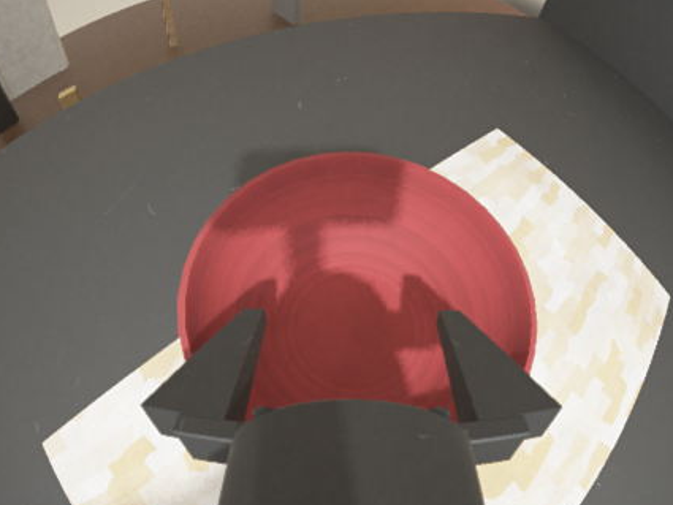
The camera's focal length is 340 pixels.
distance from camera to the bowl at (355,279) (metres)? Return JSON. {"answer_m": 0.180}
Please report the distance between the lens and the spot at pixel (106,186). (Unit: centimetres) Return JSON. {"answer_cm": 21.0}
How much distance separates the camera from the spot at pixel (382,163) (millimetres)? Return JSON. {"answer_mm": 162}
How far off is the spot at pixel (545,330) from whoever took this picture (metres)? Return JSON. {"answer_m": 0.173}
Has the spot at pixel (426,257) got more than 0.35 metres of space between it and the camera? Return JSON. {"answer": false}
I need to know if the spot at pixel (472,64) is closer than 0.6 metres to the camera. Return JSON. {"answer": true}
